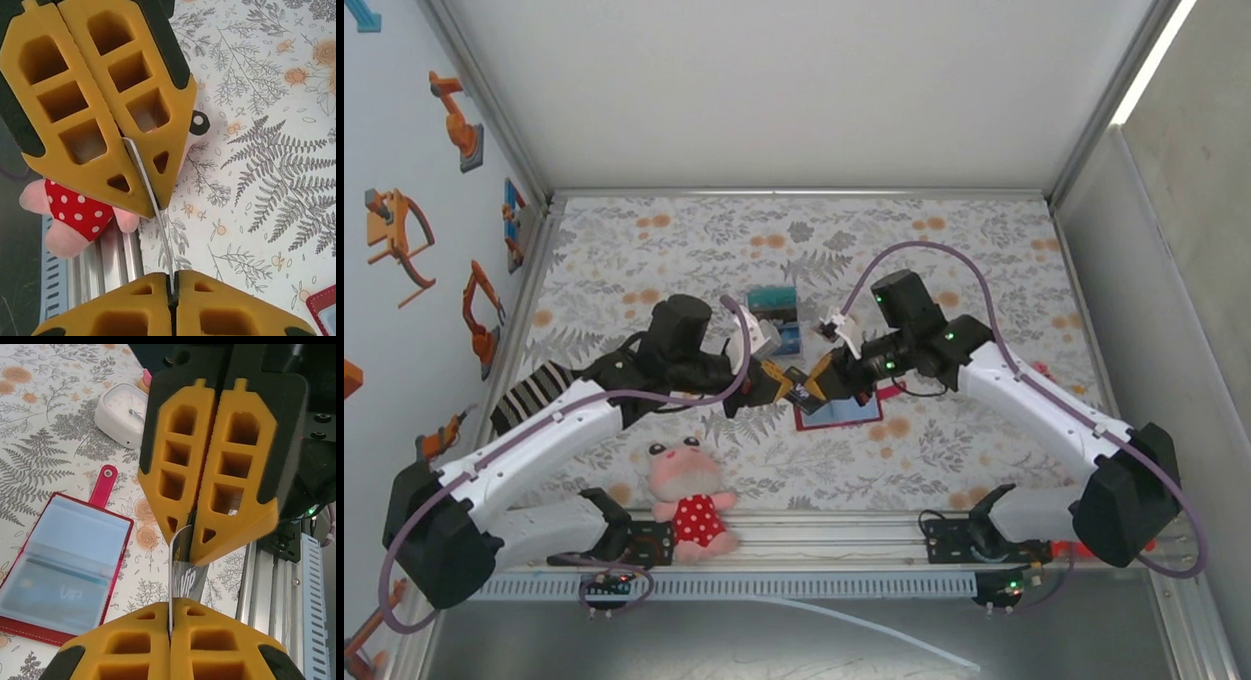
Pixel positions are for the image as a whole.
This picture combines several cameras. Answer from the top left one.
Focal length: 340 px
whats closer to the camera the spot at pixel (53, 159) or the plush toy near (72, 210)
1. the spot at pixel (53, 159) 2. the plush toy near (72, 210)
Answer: 1.
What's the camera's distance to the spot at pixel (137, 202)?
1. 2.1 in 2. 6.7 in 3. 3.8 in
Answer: 3.
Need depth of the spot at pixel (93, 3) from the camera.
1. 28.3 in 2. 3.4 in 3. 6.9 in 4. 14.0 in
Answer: 2.
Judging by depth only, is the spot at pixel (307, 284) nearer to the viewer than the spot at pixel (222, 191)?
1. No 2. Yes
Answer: 2.
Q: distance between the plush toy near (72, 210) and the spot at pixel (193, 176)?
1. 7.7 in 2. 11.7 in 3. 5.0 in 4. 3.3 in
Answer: 3.
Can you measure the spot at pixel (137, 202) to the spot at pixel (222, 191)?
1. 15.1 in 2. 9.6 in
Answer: 2.
